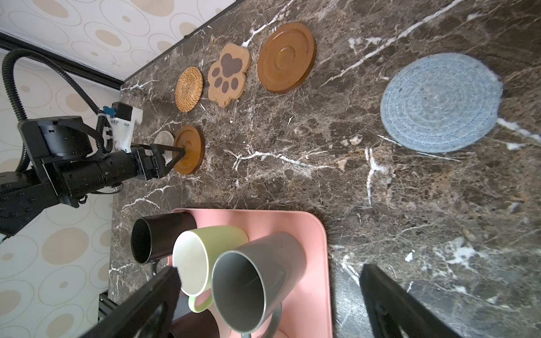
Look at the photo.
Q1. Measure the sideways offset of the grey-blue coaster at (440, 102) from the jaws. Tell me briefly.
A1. Best guess: 19.6 cm right.

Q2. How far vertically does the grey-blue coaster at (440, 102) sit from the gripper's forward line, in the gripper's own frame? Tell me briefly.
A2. Roughly 5.3 cm up.

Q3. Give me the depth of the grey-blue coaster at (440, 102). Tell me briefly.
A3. 21.5 cm from the camera.

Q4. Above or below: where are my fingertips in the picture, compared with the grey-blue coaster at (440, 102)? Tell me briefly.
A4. The fingertips appear below the grey-blue coaster at (440, 102) in the picture.

